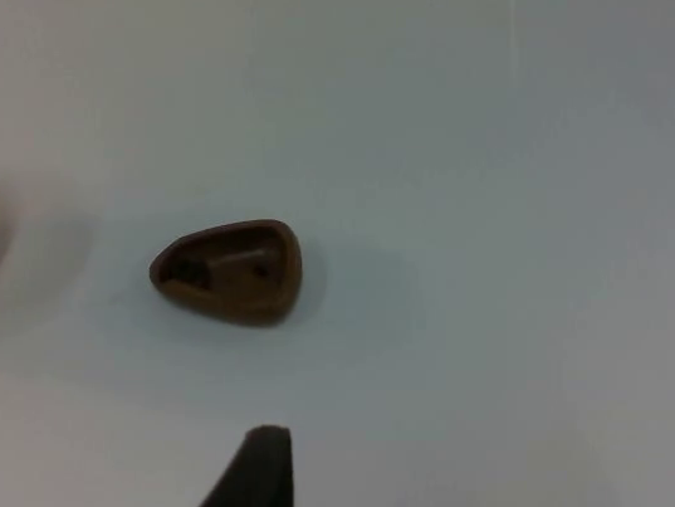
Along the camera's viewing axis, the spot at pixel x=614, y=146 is 576 millimetres out.
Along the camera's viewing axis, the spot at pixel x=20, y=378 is 445 millimetres out.
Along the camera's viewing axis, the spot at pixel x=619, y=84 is 625 millimetres out.
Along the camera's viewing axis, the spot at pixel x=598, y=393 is 436 millimetres out.
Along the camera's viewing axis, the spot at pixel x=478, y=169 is 561 millimetres out.
